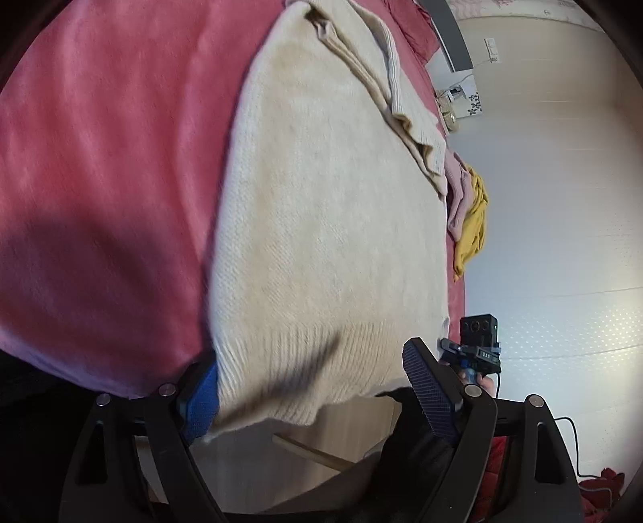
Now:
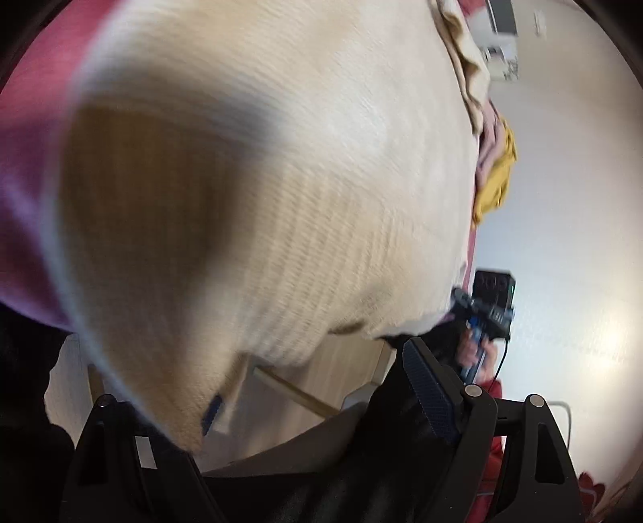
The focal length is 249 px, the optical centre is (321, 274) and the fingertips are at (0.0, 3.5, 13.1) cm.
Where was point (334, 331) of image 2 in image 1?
[334, 396]
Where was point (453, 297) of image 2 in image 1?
[440, 348]
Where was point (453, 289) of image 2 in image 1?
[440, 341]
